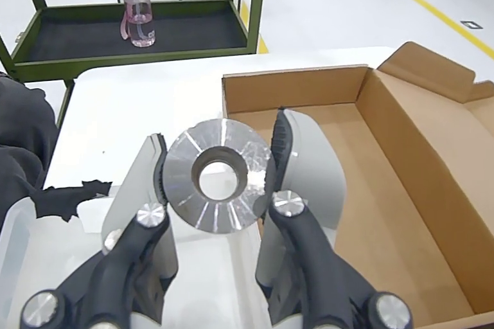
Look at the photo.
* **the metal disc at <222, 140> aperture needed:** 37 millimetres
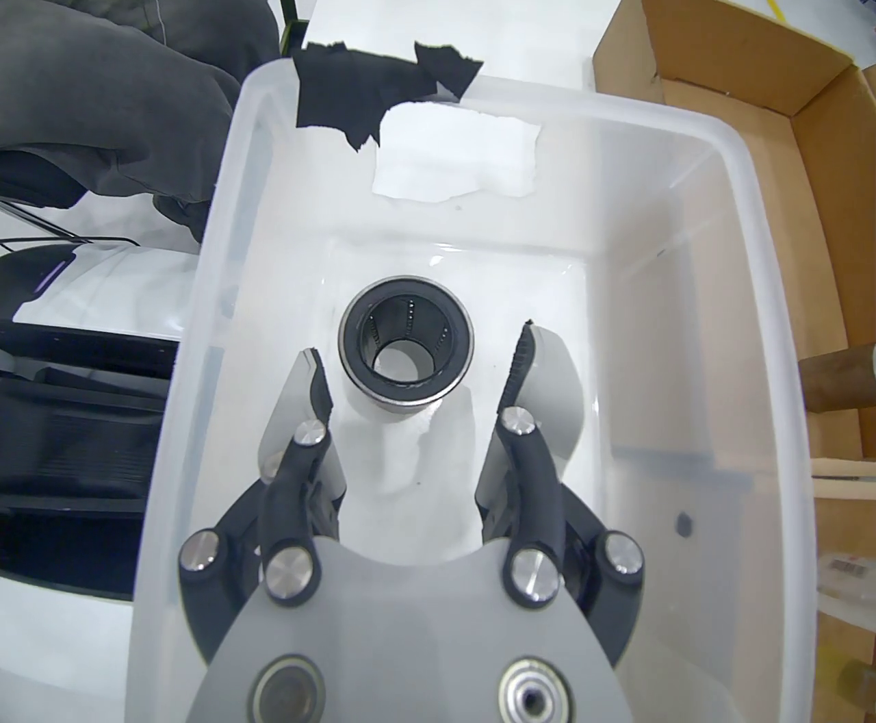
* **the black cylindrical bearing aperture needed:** 52 millimetres
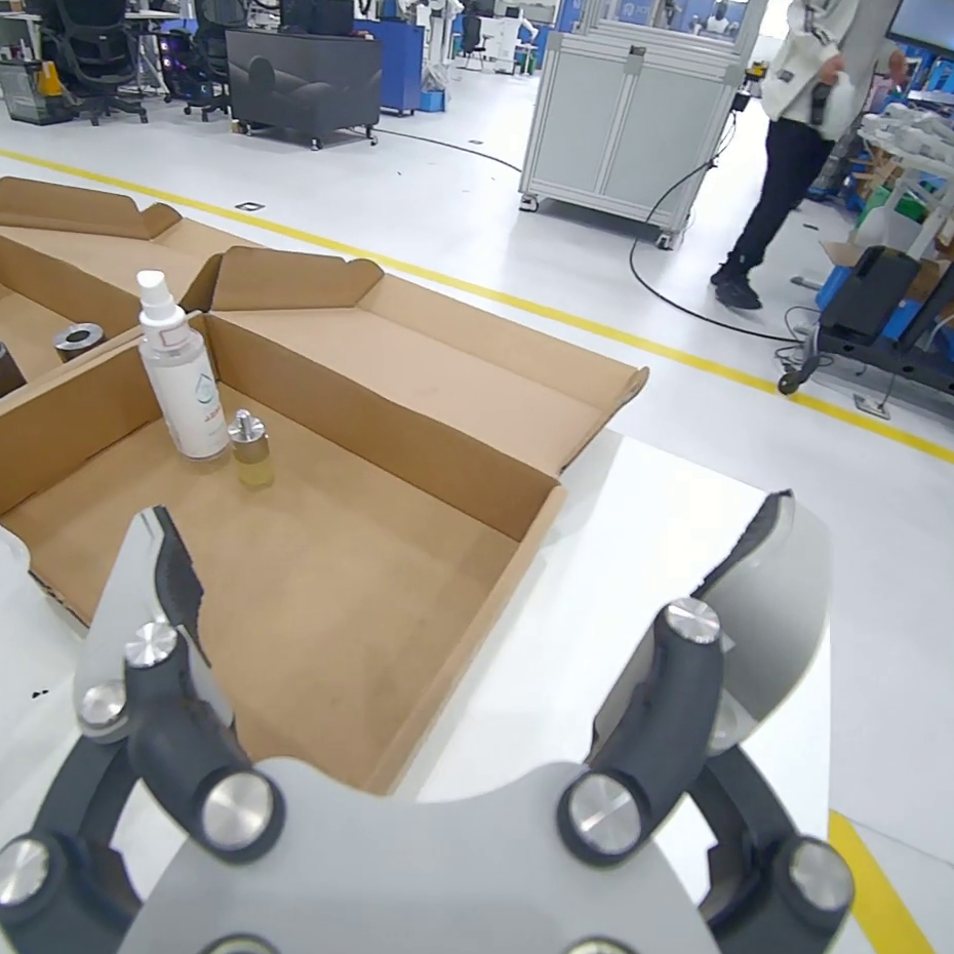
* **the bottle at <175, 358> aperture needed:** 40 millimetres
